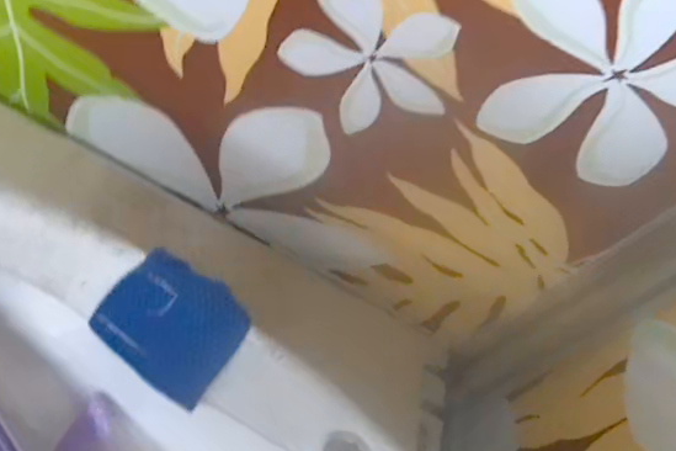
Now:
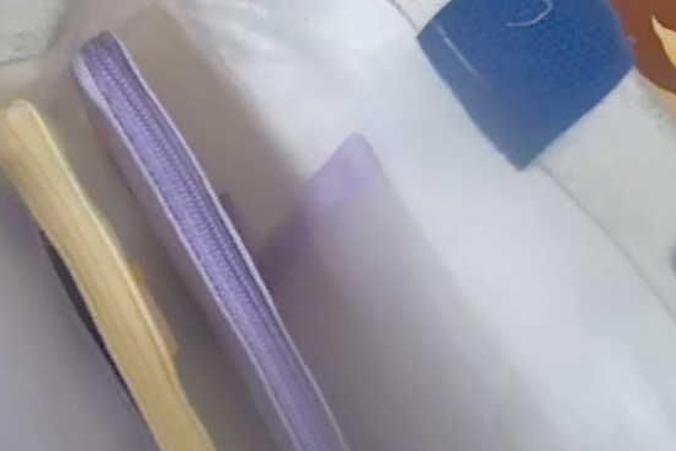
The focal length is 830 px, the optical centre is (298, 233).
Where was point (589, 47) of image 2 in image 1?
[211, 322]
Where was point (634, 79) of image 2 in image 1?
[252, 337]
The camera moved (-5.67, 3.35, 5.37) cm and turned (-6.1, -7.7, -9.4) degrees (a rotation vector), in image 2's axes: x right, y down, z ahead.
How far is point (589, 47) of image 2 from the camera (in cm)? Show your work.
Same point in image 1: (211, 322)
Lens distortion: small, but non-square pixels can throw off triangulation
Depth ~ 17.6 cm
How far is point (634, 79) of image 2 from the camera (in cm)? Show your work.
Same point in image 1: (252, 337)
Lens distortion: small, but non-square pixels can throw off triangulation
Depth ~ 18.0 cm
